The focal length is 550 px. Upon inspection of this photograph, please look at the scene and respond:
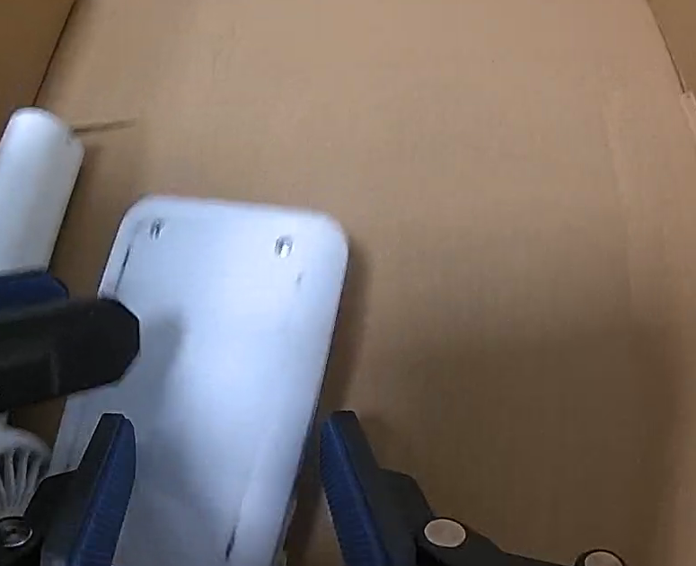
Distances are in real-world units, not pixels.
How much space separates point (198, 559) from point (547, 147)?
0.477 ft

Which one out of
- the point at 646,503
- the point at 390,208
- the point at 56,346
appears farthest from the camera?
the point at 390,208

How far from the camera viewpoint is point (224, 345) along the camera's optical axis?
0.134 metres

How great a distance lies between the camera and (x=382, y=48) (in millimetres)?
177

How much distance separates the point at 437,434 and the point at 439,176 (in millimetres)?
72

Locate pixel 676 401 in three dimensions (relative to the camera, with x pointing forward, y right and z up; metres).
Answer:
(0.126, 0.089, -0.030)

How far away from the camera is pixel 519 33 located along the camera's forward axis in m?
0.171

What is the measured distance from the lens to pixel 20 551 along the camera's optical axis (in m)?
0.064

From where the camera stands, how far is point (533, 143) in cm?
15.7

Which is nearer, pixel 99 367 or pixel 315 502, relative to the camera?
pixel 99 367

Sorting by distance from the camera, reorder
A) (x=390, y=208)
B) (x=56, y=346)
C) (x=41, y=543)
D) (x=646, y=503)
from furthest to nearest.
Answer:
(x=390, y=208)
(x=646, y=503)
(x=56, y=346)
(x=41, y=543)

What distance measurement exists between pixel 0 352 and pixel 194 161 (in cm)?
10.6

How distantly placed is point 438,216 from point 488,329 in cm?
3.5

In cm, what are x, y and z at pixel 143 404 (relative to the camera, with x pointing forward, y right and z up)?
(13.0, -5.0, -3.1)

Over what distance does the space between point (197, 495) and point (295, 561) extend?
35 mm

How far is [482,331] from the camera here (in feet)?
0.467

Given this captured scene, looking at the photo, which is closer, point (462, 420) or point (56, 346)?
point (56, 346)

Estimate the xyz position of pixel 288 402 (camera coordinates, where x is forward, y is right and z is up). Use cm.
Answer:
(12.8, -1.3, -2.8)

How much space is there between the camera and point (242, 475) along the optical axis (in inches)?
4.76

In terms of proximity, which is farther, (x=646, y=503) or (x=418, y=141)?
(x=418, y=141)

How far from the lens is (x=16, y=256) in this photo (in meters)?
0.160

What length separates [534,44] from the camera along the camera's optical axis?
0.168m

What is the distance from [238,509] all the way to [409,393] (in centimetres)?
5.1
